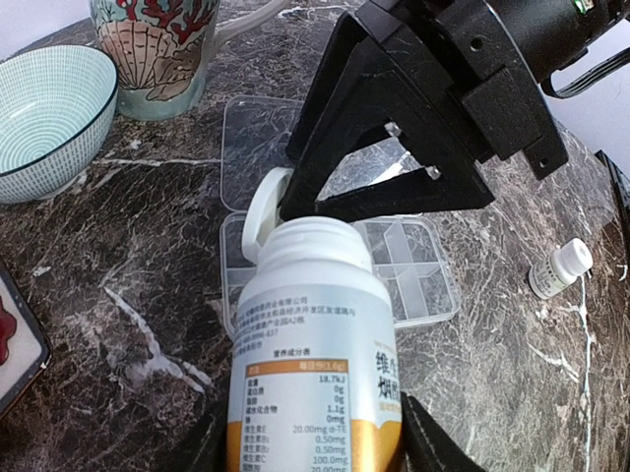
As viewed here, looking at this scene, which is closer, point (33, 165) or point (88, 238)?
point (33, 165)

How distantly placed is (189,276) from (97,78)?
0.424 ft

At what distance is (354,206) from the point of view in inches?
4.99

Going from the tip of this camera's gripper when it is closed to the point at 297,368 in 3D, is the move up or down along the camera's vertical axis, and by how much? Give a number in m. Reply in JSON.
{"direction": "up", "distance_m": 0.025}

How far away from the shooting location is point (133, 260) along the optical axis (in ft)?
0.52

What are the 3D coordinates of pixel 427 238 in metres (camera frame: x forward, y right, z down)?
(0.218, 0.081, 0.001)

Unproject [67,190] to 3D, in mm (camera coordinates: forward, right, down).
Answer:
(165, -142, -28)

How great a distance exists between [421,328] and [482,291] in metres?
0.06

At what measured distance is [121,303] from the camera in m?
0.14

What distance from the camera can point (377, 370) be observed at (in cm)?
7.6

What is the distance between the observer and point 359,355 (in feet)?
0.25

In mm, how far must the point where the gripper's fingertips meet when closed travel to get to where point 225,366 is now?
66

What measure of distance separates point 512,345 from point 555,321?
0.07 m

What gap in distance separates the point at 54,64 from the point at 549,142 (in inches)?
9.91

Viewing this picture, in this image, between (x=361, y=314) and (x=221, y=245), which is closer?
(x=361, y=314)

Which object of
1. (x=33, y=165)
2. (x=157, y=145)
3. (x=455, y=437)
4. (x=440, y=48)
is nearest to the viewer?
(x=440, y=48)

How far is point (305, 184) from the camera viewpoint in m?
0.12

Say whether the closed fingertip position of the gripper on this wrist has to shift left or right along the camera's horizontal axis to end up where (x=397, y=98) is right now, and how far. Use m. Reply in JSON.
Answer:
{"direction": "right", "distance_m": 0.021}

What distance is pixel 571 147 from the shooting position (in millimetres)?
418

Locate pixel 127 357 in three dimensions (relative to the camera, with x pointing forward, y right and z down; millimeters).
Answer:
(133, -82, 55)

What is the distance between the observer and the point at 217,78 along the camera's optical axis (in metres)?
0.25

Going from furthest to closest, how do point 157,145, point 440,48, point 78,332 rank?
1. point 157,145
2. point 78,332
3. point 440,48

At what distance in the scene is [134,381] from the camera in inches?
5.08

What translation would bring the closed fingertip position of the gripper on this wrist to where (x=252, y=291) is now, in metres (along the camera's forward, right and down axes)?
(0.000, -0.018, -0.039)

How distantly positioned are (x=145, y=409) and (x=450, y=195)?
0.494 feet

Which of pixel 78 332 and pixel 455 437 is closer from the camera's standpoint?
pixel 78 332
